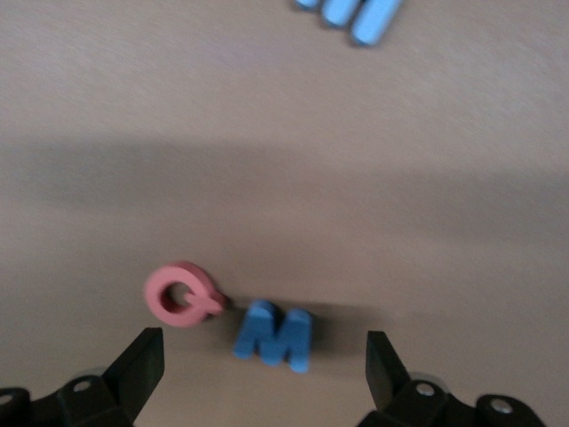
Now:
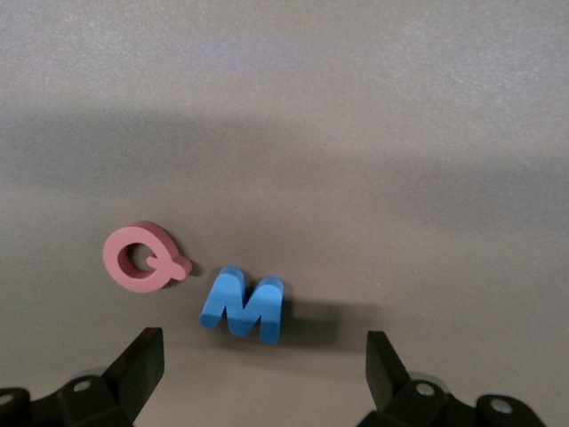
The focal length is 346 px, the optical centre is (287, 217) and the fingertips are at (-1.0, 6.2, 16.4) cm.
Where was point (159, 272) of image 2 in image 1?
[196, 307]
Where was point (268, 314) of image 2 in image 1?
[296, 343]
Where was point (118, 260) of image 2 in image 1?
[158, 297]
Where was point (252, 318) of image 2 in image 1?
[282, 348]
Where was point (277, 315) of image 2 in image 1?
[304, 343]
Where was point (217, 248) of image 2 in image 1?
[243, 278]
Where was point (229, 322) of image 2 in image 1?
[262, 353]
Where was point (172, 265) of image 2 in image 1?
[208, 301]
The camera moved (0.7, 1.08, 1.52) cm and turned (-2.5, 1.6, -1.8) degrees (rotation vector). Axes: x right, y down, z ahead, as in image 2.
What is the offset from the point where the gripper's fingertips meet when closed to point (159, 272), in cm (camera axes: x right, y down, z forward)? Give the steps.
Match in image 1: (196, 307)
Lens distortion: small
With the camera's turn undone = (196, 307) rotated by (2.5, -1.6, 1.8) degrees = (184, 289)
Shift in x = 184 − 159 = 25 px
Pixels from centre = 184 − 287 = -103 px
Depth = (focal length × move right − pixels from centre × move ahead) / shift = (346 × 0.7 − (-103) × 1.52) / 25 = (242.2 − (-156.56)) / 25 = 398.76 / 25 = 16.0 cm
Right of the camera = (x − centre x) × depth / focal length = (159 − 287) × 16.0 / 346 = -5.9 cm
Down from the camera = (y − centre y) × depth / focal length = (272 − 217) × 16.0 / 346 = 2.5 cm
From the fingertips = (right, down, depth) − fingertips = (-5.9, 2.5, 16.0) − (-1.0, 6.2, 16.4) = (-4.9, -3.7, -0.4) cm
Between the fingers? no
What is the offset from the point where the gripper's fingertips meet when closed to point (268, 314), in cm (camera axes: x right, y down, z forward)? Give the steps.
Match in image 1: (296, 343)
Lens distortion: small
With the camera's turn undone = (296, 343) rotated by (2.5, -1.6, 1.8) degrees = (283, 326)
Shift in x = 283 − 268 = 15 px
Pixels from centre = 283 − 287 = -4 px
Depth = (focal length × move right − pixels from centre × move ahead) / shift = (346 × 0.7 − (-4) × 1.52) / 15 = (242.2 − (-6.08)) / 15 = 248.28 / 15 = 16.6 cm
Right of the camera = (x − centre x) × depth / focal length = (268 − 287) × 16.6 / 346 = -0.9 cm
Down from the camera = (y − centre y) × depth / focal length = (314 − 217) × 16.6 / 346 = 4.7 cm
From the fingertips = (right, down, depth) − fingertips = (-0.9, 4.7, 16.6) − (-1.0, 6.2, 16.4) = (0.1, -1.5, 0.2) cm
Between the fingers? maybe
